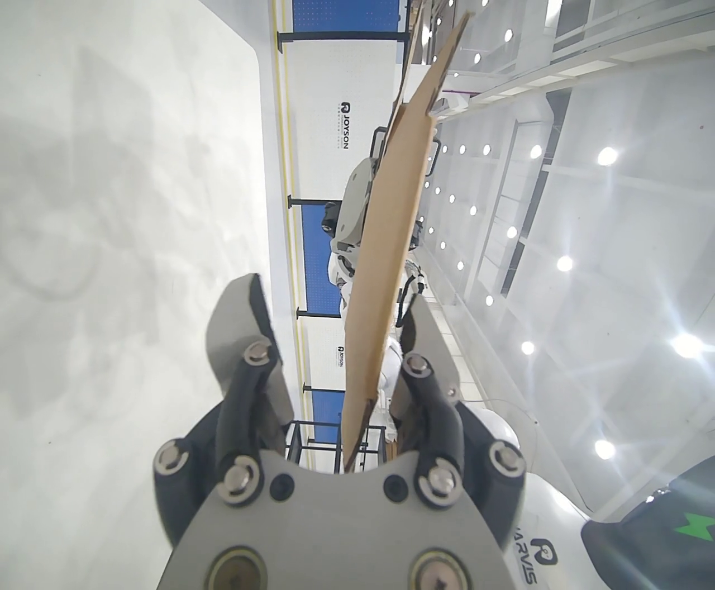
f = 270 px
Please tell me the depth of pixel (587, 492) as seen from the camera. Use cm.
325.2
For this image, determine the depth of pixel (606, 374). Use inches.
123.6
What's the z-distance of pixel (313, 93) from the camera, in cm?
247.2
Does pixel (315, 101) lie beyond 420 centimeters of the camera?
no
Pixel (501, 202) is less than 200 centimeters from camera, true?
no
